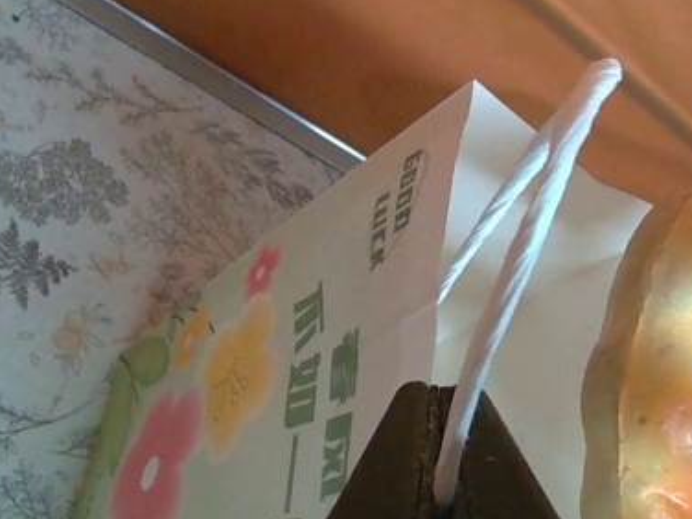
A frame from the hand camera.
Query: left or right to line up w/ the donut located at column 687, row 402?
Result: Right, judging by the image.
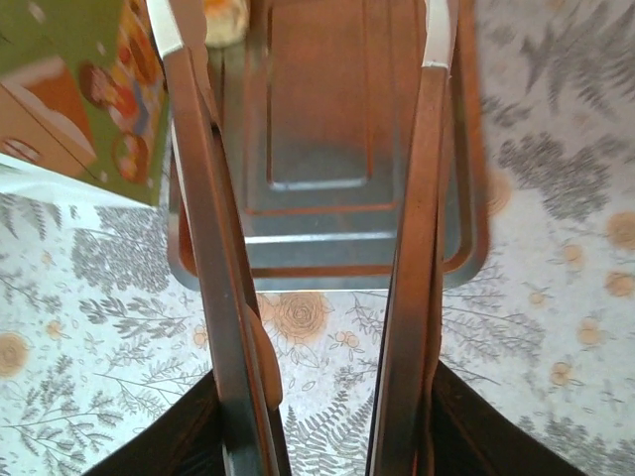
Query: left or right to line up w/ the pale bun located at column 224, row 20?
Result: Left, judging by the image.
